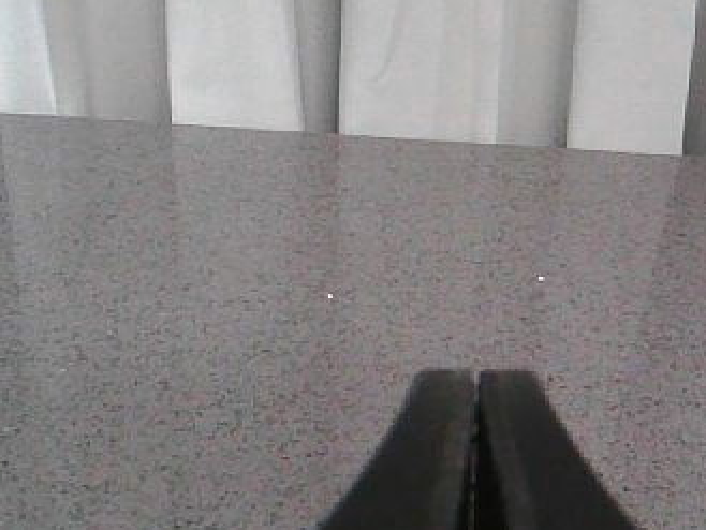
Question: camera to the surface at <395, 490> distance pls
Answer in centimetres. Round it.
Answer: ~9 cm

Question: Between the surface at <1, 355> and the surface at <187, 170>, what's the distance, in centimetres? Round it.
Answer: ~24 cm

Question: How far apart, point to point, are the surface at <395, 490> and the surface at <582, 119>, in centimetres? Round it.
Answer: ~74 cm

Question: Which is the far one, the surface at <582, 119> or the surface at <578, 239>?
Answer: the surface at <582, 119>

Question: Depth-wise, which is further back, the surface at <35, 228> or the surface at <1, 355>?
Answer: the surface at <35, 228>

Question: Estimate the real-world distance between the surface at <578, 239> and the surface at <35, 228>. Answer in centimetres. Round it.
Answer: ~35 cm

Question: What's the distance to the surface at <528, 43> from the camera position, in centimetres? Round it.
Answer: ~79 cm

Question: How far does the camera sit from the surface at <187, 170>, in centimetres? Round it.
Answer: ~78 cm

